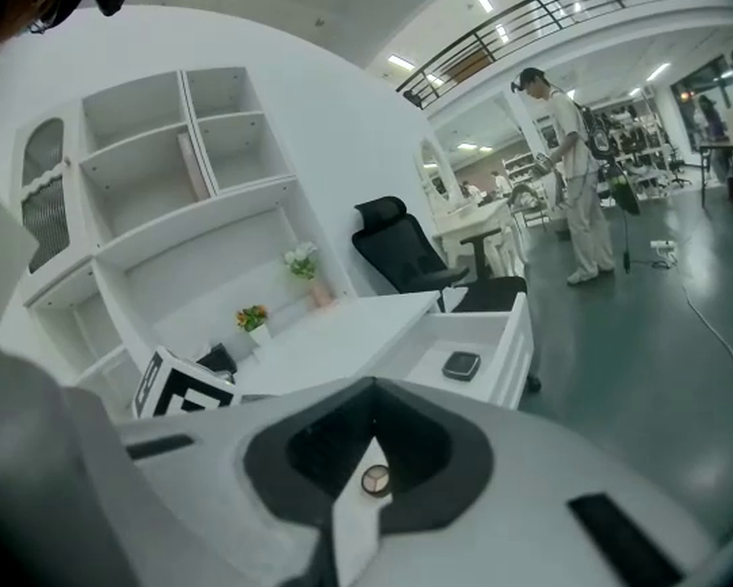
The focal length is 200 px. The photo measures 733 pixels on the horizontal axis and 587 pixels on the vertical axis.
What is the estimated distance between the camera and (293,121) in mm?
870

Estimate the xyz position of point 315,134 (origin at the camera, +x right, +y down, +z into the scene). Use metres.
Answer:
(-0.302, -0.884, 0.951)

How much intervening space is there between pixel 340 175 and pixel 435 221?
936mm

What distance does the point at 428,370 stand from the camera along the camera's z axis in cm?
44.4

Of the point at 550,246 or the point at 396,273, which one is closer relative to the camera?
the point at 396,273

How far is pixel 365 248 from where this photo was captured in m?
1.007

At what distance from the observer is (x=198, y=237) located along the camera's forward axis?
0.662 meters

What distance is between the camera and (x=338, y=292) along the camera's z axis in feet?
2.809

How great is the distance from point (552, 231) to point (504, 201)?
5.221 ft

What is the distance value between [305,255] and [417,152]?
59.99 inches

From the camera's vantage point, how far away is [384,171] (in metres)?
1.272

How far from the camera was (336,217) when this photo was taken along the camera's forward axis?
101.0cm

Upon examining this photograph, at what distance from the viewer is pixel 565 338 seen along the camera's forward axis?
912 mm

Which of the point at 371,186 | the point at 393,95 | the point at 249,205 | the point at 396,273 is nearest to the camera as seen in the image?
the point at 249,205

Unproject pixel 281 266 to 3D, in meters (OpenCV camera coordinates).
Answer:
(-0.377, -0.117, 0.867)

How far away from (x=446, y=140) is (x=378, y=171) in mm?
3825

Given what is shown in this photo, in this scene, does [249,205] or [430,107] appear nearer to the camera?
[249,205]

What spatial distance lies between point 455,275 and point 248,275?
2.585 feet

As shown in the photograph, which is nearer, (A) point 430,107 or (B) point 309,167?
(B) point 309,167

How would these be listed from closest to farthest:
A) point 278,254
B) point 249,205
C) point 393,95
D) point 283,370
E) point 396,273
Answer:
point 283,370, point 249,205, point 278,254, point 396,273, point 393,95

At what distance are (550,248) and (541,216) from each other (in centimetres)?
120.3

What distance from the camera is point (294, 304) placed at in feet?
2.843

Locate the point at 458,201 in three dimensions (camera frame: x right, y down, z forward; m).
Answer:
(0.932, -0.934, 1.835)
